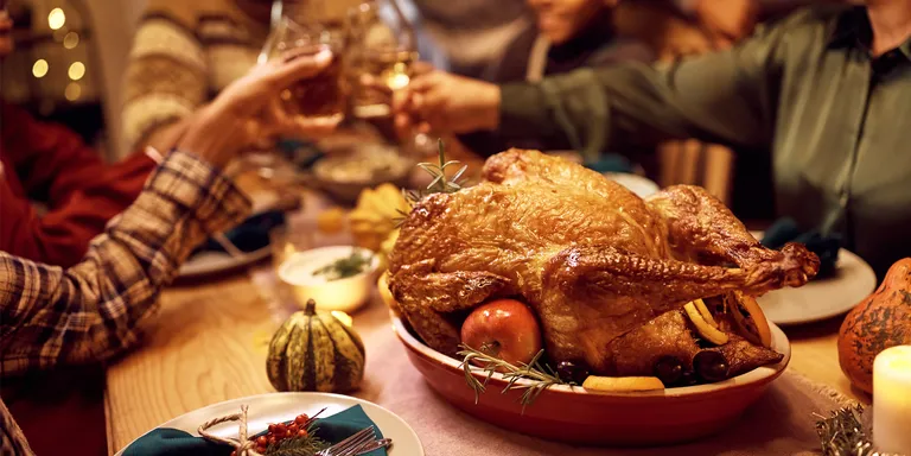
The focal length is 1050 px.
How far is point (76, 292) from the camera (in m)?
1.10
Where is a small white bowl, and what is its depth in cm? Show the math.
Pixel: (331, 289)
Endpoints: (279, 271), (373, 285)
Size in the image = sqrt((373 - 279)**2 + (285 - 271)**2) = 95 px
Actual size ~ 11.1 cm
Depth = focal length * actual size / size in the image = 1050 * 11.1 / 95 = 122.7 cm
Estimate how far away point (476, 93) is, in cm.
157.2
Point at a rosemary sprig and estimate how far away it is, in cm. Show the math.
Pixel: (510, 374)
Endpoints: (462, 365), (574, 384)
Size in the image = sqrt((574 - 462)**2 + (384 - 365)**2) = 114 px
Actual size ~ 9.8 cm
Depth = focal length * actual size / size in the image = 1050 * 9.8 / 114 = 90.3 cm
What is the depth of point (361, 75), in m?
1.56
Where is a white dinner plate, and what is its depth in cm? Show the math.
Pixel: (821, 293)
Endpoints: (765, 314), (874, 273)
Size in the image = sqrt((874 - 765)**2 + (314 - 273)**2) = 116 px
Actual size ~ 12.6 cm
Depth = focal length * actual size / size in the image = 1050 * 12.6 / 116 = 114.1 cm
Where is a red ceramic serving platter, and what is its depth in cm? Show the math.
Pixel: (599, 409)
Endpoints: (432, 387), (745, 409)
Size in the image = sqrt((745 - 432)**2 + (409 - 387)**2) = 314 px
Actual size ~ 26.9 cm
Depth = focal length * actual size / size in the image = 1050 * 26.9 / 314 = 90.0 cm
